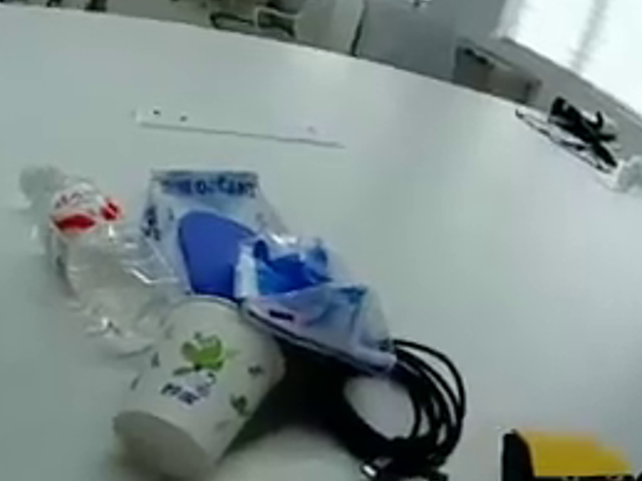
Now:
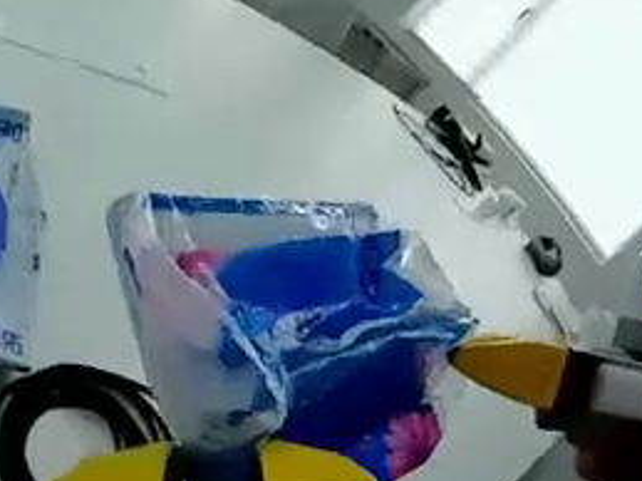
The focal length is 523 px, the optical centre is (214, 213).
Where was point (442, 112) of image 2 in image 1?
[559, 103]
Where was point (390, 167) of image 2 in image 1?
[534, 164]
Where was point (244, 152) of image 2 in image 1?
[416, 177]
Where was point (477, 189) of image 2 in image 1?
[611, 165]
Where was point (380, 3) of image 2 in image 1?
[472, 22]
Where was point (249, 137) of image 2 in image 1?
[415, 165]
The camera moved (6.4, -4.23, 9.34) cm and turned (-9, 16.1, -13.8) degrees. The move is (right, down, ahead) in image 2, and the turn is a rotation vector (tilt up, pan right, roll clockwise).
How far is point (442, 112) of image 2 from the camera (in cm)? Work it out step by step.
In image 1: (559, 103)
Lens distortion: too large to triangulate
Depth by eye: about 181.2 cm
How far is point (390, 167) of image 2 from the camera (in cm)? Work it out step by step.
In image 1: (534, 164)
Lens distortion: too large to triangulate
Depth by eye: about 103.5 cm
